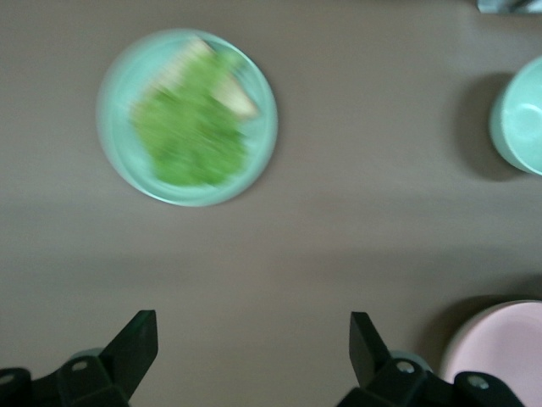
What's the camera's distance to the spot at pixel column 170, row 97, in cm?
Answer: 35.5 cm
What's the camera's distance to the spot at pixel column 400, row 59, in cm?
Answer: 39.2 cm
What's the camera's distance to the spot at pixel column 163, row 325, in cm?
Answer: 40.6 cm
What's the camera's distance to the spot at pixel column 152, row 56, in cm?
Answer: 37.2 cm
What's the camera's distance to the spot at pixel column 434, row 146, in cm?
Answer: 39.8 cm
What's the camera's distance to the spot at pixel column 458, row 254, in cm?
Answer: 40.4 cm
